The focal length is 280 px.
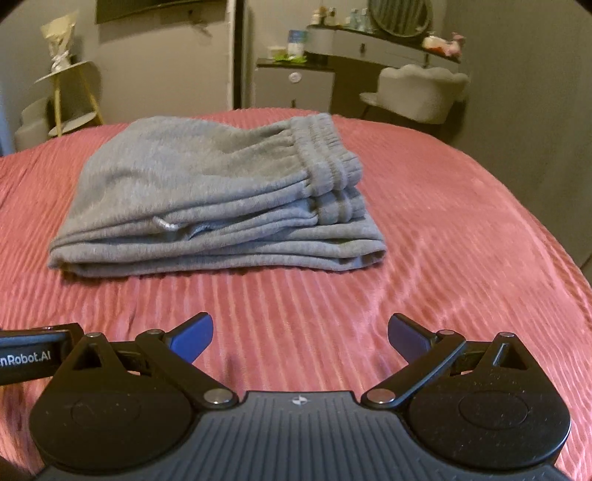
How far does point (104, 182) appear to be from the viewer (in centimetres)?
22.8

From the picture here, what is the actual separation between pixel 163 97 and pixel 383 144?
5.590 feet

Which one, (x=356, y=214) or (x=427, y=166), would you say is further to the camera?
(x=427, y=166)

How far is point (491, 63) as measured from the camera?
86.9 cm

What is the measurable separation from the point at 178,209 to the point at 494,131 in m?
1.409

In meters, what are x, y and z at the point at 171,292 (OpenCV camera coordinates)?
(-0.110, 0.034, 0.215)

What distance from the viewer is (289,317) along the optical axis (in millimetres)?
209

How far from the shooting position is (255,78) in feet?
3.879

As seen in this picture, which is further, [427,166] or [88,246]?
[427,166]

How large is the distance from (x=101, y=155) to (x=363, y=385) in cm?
35.4

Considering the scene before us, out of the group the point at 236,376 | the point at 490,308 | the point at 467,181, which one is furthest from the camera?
the point at 467,181

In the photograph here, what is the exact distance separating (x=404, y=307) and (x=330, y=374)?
0.312ft

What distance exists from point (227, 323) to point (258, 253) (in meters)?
0.065

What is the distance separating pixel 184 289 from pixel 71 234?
0.128 meters

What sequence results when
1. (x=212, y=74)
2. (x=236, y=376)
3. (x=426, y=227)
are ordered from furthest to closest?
(x=212, y=74), (x=426, y=227), (x=236, y=376)

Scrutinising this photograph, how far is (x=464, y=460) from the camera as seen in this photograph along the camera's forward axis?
0.033 meters

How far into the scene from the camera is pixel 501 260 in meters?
0.281

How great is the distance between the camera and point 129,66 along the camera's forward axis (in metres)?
1.258

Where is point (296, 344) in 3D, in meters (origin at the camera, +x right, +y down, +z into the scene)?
(-0.002, 0.068, 0.193)

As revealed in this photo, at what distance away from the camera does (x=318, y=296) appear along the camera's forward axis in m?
0.225

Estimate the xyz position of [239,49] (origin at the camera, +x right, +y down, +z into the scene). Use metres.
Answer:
(-0.330, -1.123, 1.187)

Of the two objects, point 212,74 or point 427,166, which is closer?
point 427,166

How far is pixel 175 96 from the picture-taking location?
148.6 cm
